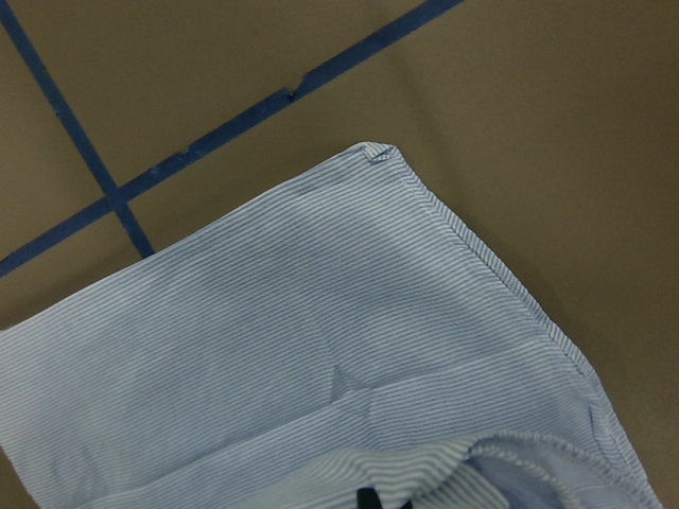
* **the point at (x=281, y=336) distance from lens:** 285 millimetres
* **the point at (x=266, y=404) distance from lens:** 297 millimetres
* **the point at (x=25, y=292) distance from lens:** 314 millimetres
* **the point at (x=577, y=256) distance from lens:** 264 millimetres
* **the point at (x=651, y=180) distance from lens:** 254 millimetres
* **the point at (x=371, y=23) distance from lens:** 257 millimetres
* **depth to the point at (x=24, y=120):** 291 millimetres
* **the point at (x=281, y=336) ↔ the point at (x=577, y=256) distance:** 170 millimetres
